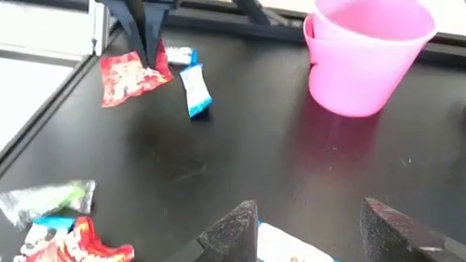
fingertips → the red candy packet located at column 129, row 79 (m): 0.376
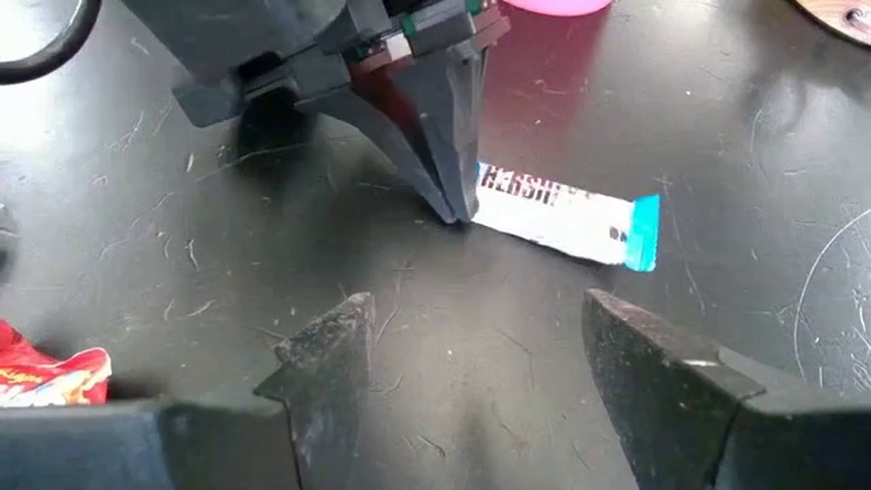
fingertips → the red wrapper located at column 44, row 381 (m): 0.132
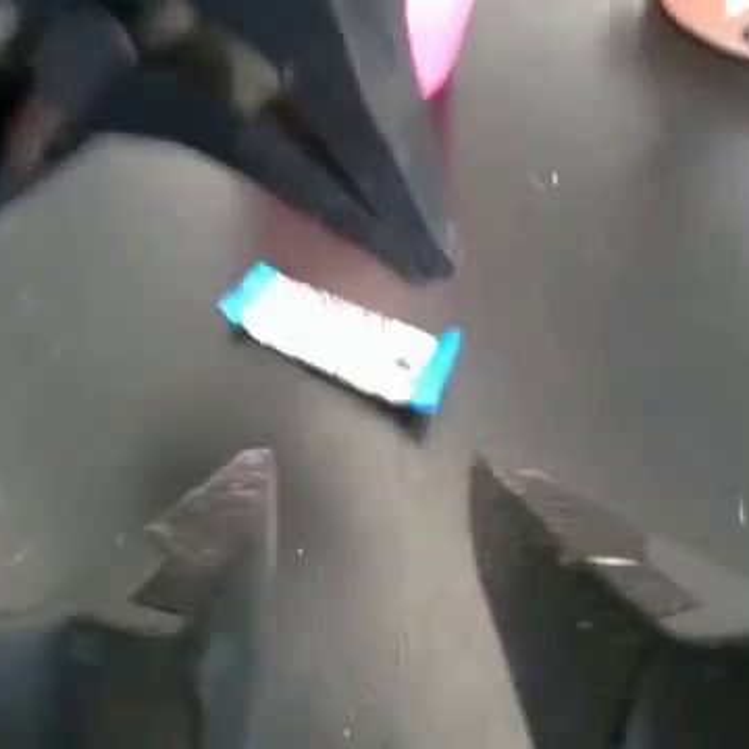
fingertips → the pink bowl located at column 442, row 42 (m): 0.290
